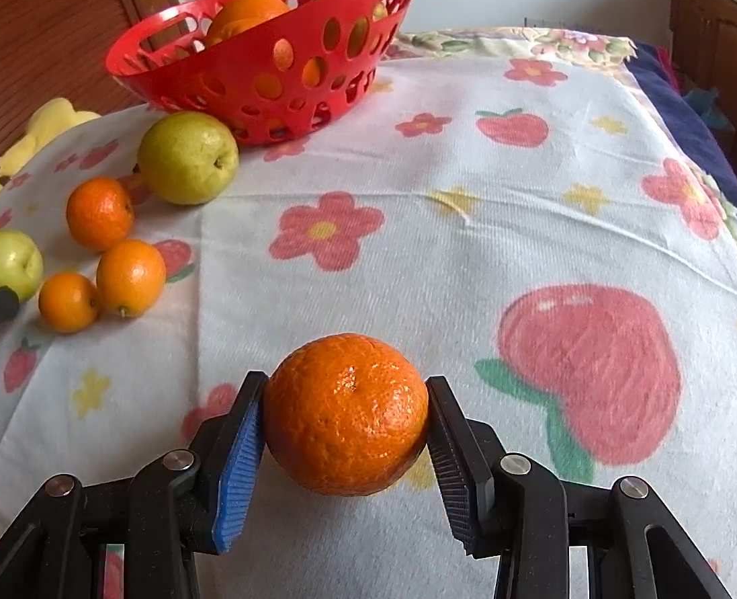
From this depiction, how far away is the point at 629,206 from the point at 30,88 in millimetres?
1150

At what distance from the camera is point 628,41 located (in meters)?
0.869

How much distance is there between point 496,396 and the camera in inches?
5.30

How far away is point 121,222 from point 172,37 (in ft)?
0.723

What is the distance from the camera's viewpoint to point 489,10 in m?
1.529

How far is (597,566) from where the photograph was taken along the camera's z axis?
62 millimetres

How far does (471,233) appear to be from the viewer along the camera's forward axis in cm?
18.4

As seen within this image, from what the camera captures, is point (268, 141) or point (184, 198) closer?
point (184, 198)

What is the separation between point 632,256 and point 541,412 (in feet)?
0.293

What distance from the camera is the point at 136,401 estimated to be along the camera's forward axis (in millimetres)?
153

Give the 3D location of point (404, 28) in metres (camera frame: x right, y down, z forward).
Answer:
(0.191, -1.309, 1.699)

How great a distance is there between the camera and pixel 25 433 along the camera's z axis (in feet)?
0.478

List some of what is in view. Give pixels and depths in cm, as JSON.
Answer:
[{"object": "orange", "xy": [346, 413], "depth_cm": 9.6}]

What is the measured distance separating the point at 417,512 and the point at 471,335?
67 mm

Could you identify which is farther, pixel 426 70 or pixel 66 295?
pixel 426 70

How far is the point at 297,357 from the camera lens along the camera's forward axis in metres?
0.108

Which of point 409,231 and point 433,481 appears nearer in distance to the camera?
point 433,481

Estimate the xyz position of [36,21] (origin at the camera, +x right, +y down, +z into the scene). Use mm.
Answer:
(-816, -679, 591)
